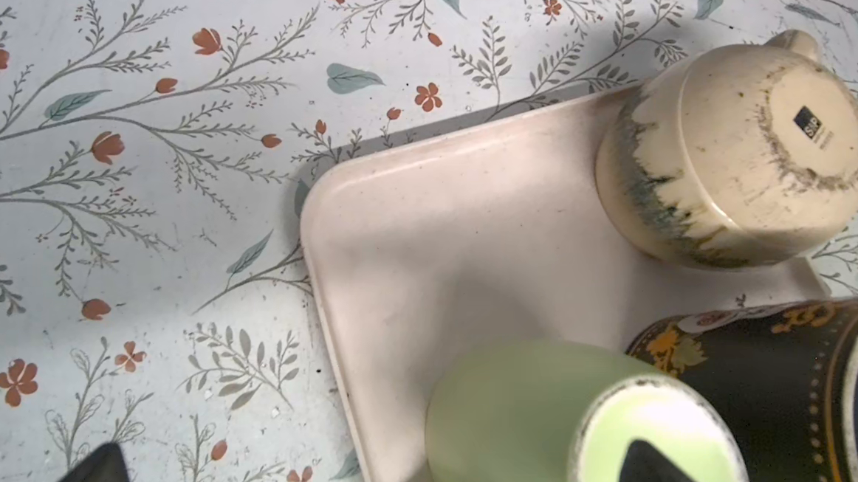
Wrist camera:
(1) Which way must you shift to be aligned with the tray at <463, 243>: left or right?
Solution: The tray at <463, 243>? right.
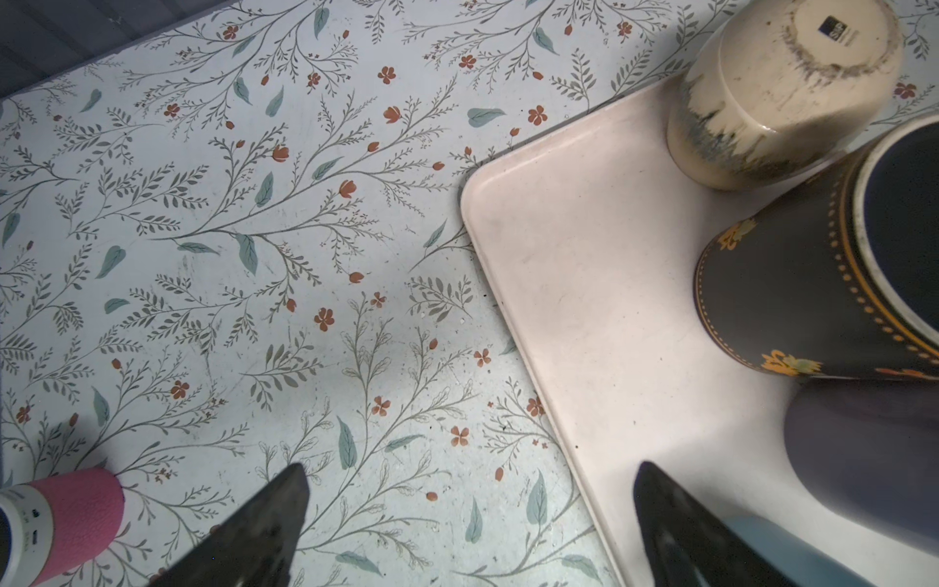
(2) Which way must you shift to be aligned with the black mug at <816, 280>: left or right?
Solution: The black mug at <816, 280>? right.
